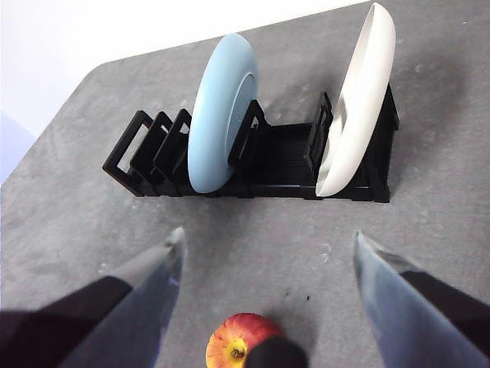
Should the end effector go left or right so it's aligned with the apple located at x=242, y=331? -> Confirmed: left.
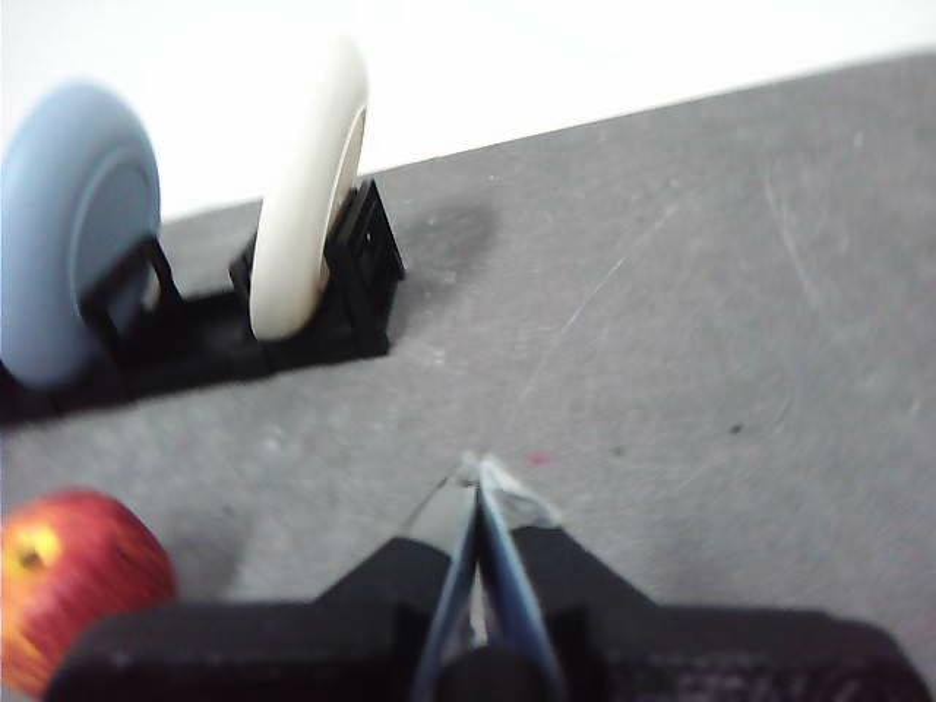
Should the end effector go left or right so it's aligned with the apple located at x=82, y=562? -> Confirmed: left.
